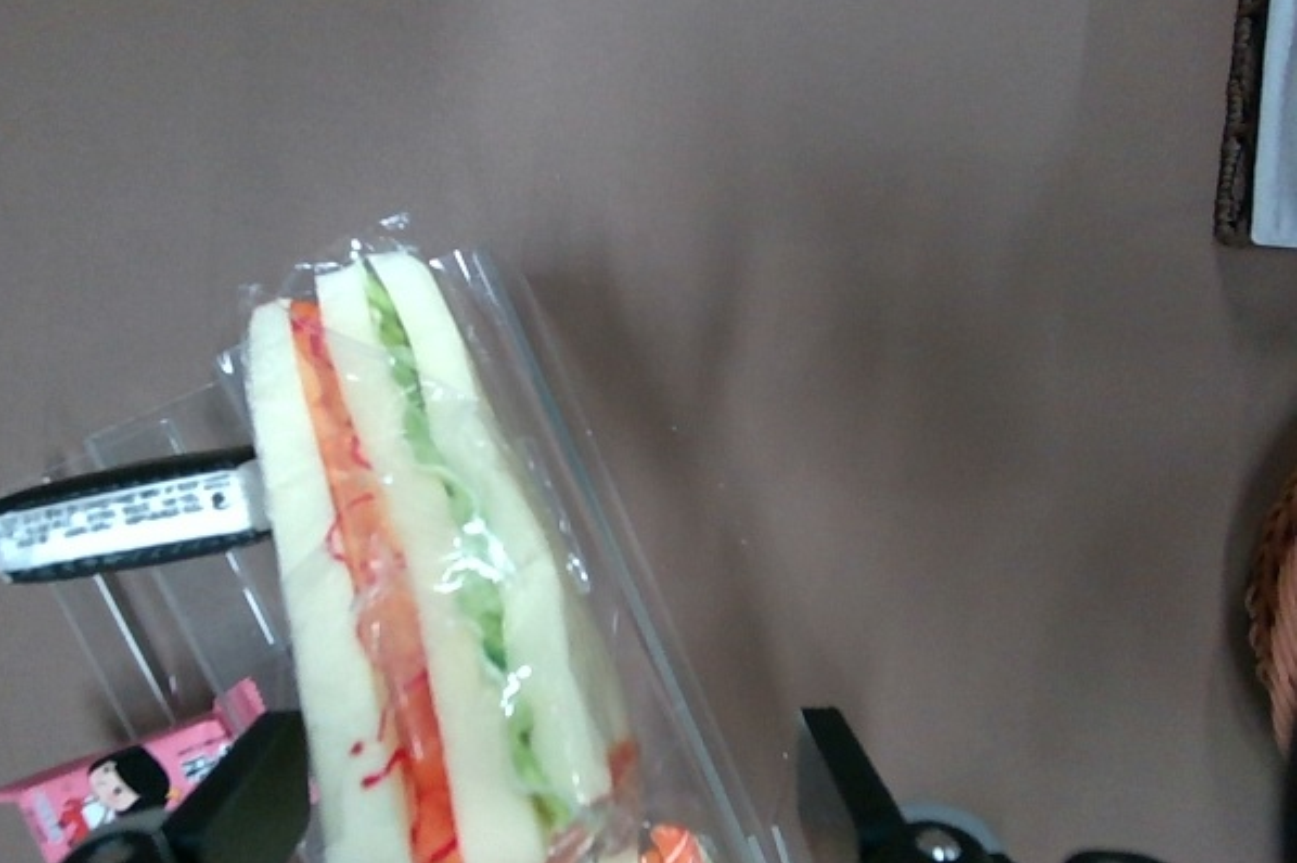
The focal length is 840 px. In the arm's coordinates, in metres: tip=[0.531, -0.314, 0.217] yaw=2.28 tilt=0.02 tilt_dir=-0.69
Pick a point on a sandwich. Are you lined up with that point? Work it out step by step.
Sandwich: at (469, 744)
Spot straight below the gripper: (560, 717)
Error right in the picture ≈ -0.012 m
Error up in the picture ≈ 0.005 m (as if seen from straight overhead; perspective puts the point's pixel below the landing spot)
Picture right, in the arm's axes = (cos(yaw), sin(yaw)) = (cos(2.28), sin(2.28)) = (-0.651, 0.759)
Picture up, in the arm's axes = (-sin(yaw), cos(yaw)) = (-0.759, -0.651)
Move = error right × picture right + error up × picture up = -0.012 × (-0.651, 0.759) + 0.005 × (-0.759, -0.651) = (0.004, -0.012) m
Target = tip + move = (0.531, -0.314) + (0.004, -0.012) = (0.535, -0.326) m
Distance to move = √(0.004² + (-0.012)²) = 0.013 m
Lined up (within 0.02 m)? 0.013 < 0.02, so yes
